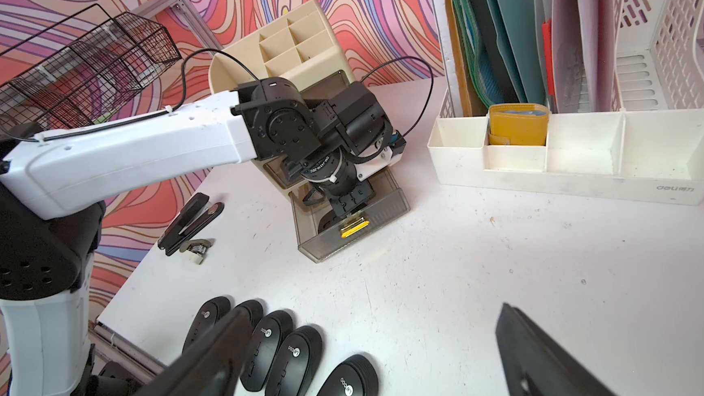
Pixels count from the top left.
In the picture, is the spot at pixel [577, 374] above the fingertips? no
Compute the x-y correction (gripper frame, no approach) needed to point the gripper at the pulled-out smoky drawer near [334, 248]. 7.5 cm left / 23.6 cm down
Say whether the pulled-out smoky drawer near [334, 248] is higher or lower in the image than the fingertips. higher
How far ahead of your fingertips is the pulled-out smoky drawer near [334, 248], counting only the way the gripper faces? 29.7 cm
